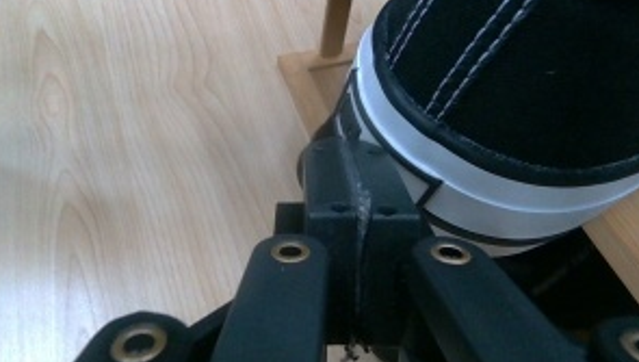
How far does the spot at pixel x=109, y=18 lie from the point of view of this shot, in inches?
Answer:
Close to 16.1 in.
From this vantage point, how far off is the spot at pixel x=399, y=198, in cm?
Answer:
Estimated at 8.9 cm.
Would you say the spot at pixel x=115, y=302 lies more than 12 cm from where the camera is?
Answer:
yes
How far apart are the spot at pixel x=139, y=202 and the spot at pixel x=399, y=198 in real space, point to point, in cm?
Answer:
About 27.2 cm.
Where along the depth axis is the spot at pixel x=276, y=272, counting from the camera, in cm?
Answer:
The spot at pixel x=276, y=272 sits about 7.0 cm away.
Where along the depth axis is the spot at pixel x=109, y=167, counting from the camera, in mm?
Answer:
About 333 mm from the camera.
